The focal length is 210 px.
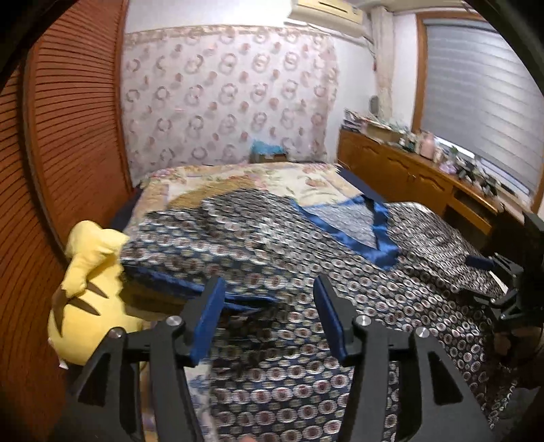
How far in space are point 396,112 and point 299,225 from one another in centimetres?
218.2

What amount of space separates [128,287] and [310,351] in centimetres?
20.5

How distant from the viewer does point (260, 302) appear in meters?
0.197

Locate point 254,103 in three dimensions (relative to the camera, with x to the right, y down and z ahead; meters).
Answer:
(-0.147, -1.162, 1.748)

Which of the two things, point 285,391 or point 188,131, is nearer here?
point 285,391

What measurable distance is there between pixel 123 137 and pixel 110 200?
0.385 m

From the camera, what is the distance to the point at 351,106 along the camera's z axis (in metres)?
1.982

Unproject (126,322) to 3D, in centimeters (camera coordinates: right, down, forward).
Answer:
(-30.2, 20.3, 33.2)

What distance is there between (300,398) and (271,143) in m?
2.111

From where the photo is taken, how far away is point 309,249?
0.978ft

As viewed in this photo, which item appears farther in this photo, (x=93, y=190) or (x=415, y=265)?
(x=93, y=190)

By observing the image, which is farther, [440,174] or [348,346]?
[440,174]

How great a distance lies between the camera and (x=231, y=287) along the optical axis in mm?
194

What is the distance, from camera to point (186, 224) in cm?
24.1

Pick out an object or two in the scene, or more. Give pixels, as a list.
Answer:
- yellow plush toy (85,296)
- slatted wooden wardrobe door (68,136)

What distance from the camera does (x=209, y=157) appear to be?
1914 millimetres

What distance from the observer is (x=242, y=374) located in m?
0.157

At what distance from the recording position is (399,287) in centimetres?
24.8
